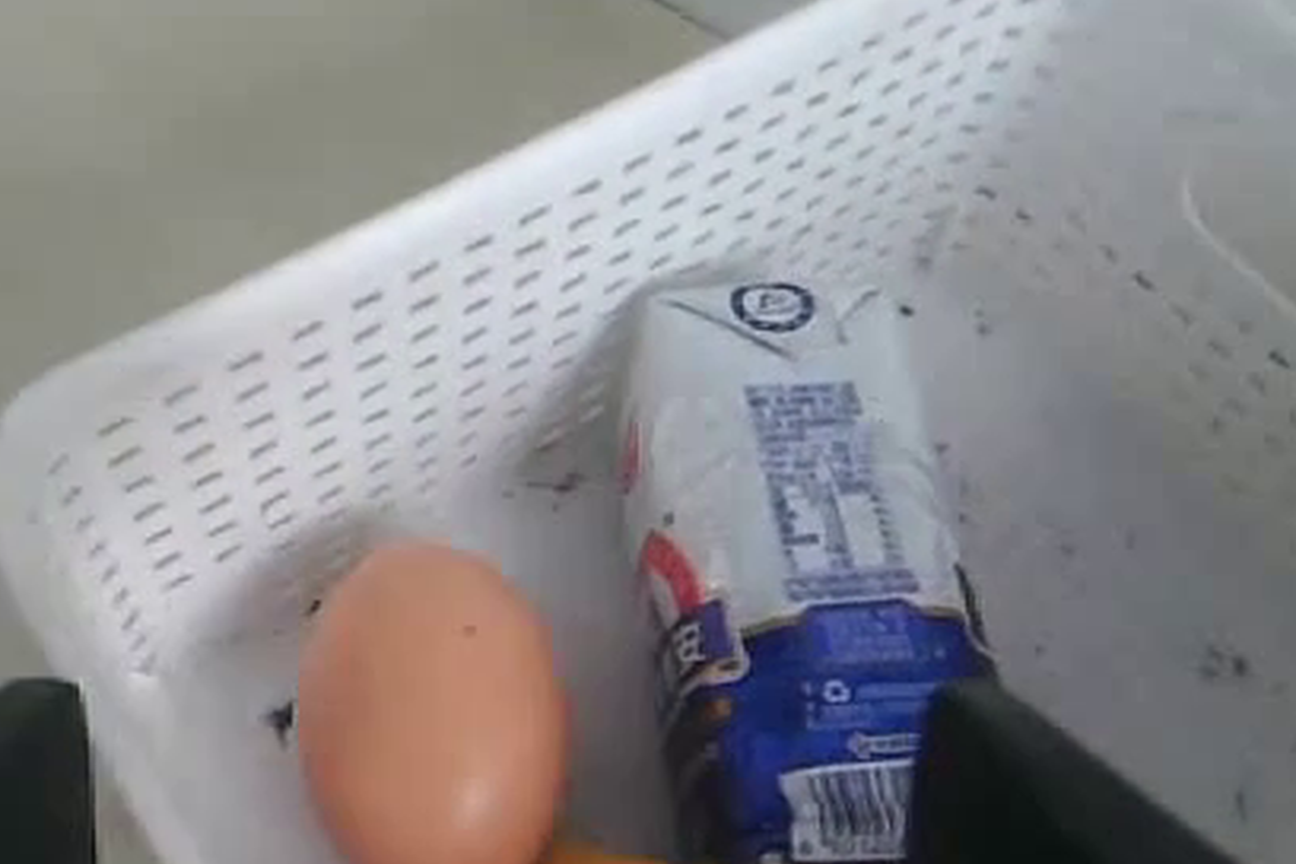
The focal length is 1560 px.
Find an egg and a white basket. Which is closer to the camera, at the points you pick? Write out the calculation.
Egg: pixel (427, 684), depth ≈ 22.2 cm
White basket: pixel (1056, 128), depth ≈ 29.0 cm
Depths: 22.2 < 29.0
Closer: egg
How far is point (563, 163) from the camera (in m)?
0.227
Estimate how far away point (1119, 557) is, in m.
0.291
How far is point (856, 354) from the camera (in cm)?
25.7
